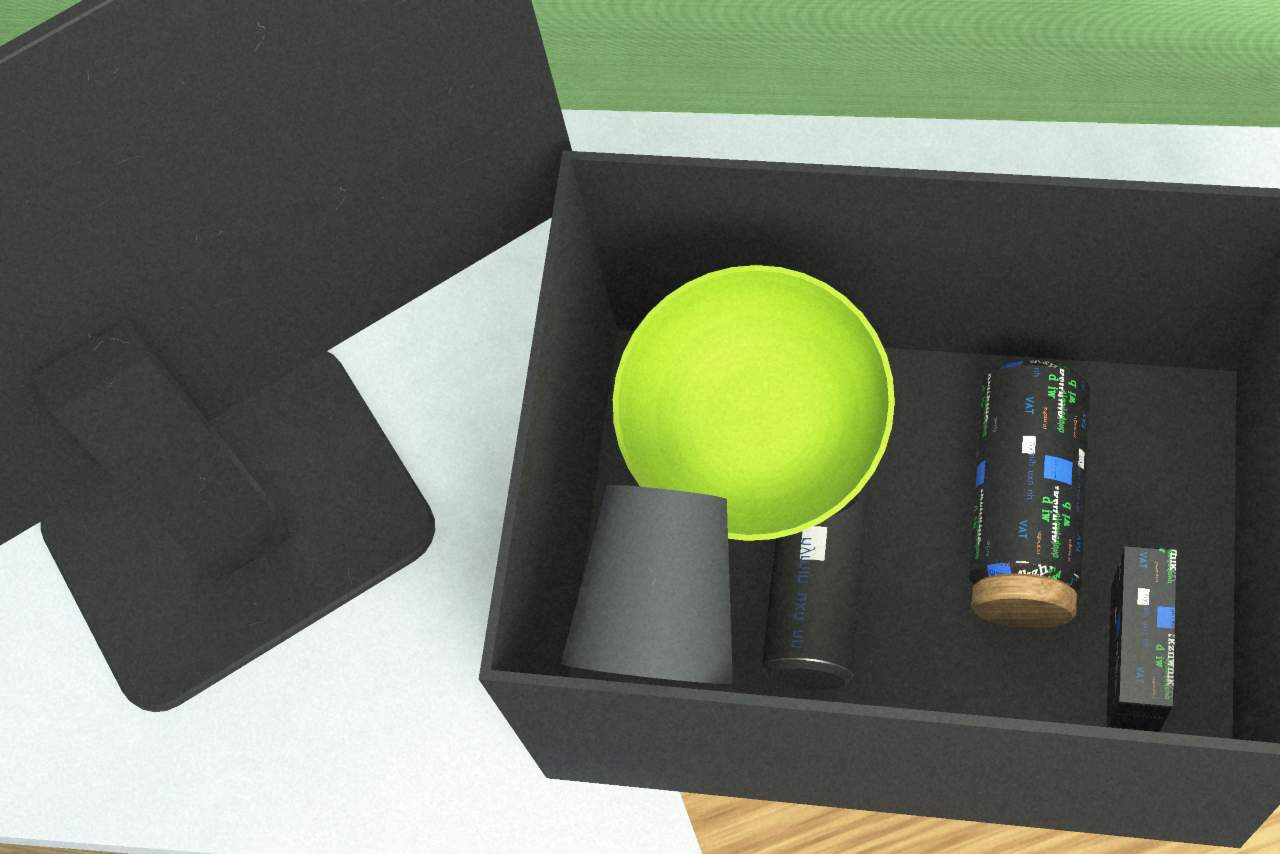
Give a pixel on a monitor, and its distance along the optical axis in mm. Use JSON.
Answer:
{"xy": [226, 275], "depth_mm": 1015}

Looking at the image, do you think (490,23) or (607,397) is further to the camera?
(607,397)

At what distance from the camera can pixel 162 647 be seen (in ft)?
3.984

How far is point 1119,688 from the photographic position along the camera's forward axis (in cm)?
107.6

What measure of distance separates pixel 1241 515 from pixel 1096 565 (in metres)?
0.089

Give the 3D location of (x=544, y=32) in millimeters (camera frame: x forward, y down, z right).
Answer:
(1568, -315, -76)

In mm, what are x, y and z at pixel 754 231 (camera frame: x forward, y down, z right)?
(1124, -112, 66)

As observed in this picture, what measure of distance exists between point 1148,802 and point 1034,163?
453 millimetres

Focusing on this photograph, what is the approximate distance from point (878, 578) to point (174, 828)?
1.477ft

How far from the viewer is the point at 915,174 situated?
1.047 metres

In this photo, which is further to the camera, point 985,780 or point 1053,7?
point 1053,7

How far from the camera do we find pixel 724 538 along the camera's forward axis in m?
0.985

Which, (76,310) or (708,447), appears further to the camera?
(708,447)

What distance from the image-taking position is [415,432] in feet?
4.145

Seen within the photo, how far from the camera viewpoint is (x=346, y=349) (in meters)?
1.292

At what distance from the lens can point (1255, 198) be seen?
1.022 m

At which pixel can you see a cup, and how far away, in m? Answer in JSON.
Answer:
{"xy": [656, 588], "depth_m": 0.957}

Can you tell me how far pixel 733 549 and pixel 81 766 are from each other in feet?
1.381

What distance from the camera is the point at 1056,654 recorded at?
1.158 m
